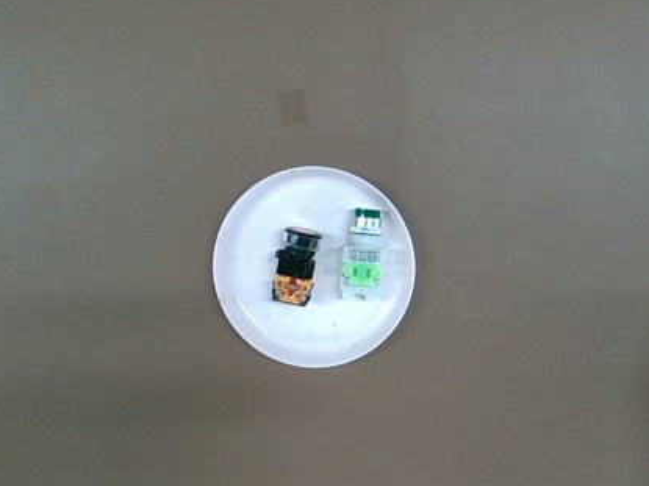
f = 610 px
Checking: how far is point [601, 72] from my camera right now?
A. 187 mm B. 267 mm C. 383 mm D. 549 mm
D.
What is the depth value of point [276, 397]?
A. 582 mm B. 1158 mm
A.
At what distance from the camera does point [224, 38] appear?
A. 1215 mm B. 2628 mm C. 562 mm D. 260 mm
C.
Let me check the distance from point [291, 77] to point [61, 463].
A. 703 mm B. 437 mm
B.
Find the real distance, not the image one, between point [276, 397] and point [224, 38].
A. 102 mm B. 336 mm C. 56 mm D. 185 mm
B.
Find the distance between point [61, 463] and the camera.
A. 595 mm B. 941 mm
A.
